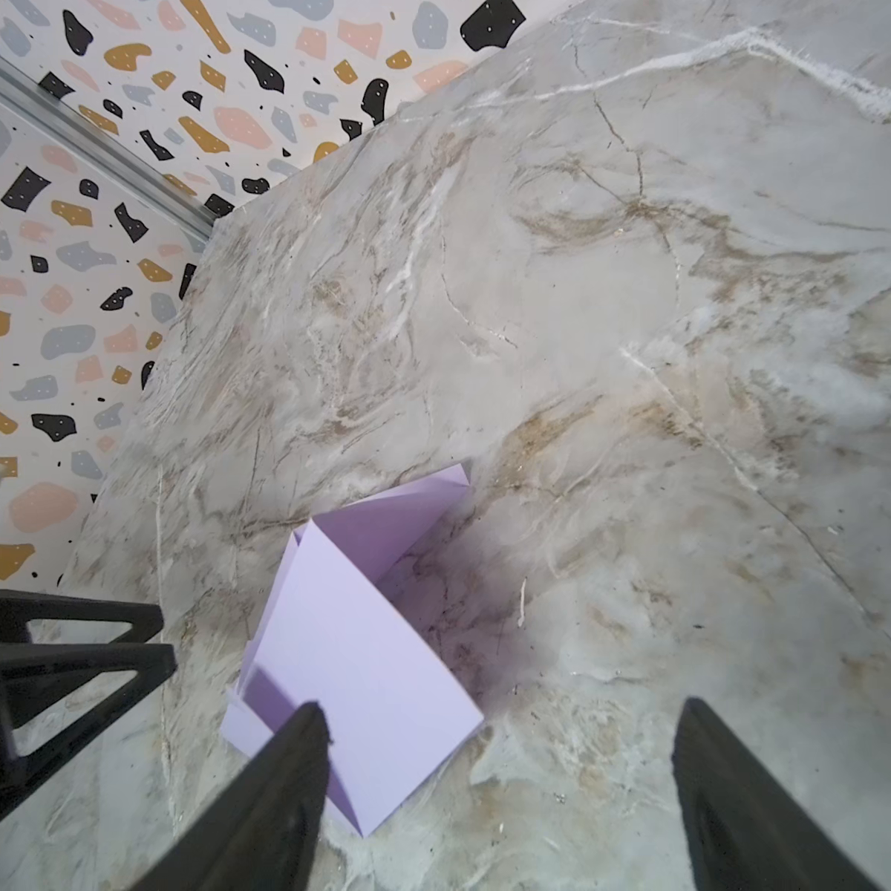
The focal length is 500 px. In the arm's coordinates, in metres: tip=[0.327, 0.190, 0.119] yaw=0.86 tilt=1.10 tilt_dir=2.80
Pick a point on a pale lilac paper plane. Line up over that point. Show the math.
Pale lilac paper plane: at (336, 651)
Spot straight below the gripper: (674, 733)
Error right in the picture ≈ -0.104 m
Error up in the picture ≈ 0.025 m
Picture right, in the arm's axes = (cos(yaw), sin(yaw)) = (cos(0.86), sin(0.86)) = (0.652, 0.758)
Picture up, in the arm's axes = (-sin(yaw), cos(yaw)) = (-0.758, 0.652)
Move = error right * picture right + error up * picture up = -0.104 * (0.652, 0.758) + 0.025 * (-0.758, 0.652) = (-0.087, -0.063) m
Goal = tip + move = (0.327, 0.190) + (-0.087, -0.063) = (0.240, 0.127) m
Distance to move = sqrt((-0.087)^2 + (-0.063)^2) = 0.107 m
Lined up to begin with (within 0.02 m)? 0.107 >= 0.02, so no
